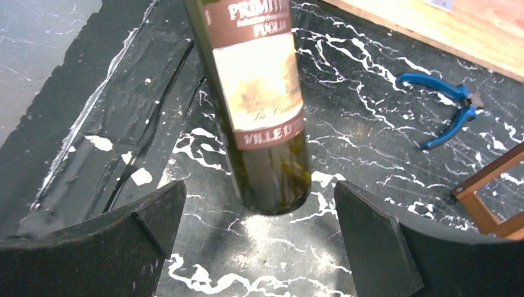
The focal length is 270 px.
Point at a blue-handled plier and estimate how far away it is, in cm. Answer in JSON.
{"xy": [457, 93], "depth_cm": 40.2}
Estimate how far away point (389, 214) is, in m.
0.09
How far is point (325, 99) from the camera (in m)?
0.37
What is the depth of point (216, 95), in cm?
19.6
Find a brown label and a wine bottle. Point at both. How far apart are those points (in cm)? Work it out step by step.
Brown label: at (243, 21), depth ≈ 16.7 cm
Wine bottle: at (245, 43), depth ≈ 17.1 cm
Offset across the image ≈ 1.2 cm
Depth offset = 17.1 - 16.7 = 0.4 cm
Straight-line distance = √(offset across the image² + depth offset²) = √(1.2² + 0.4²) = 1.3 cm
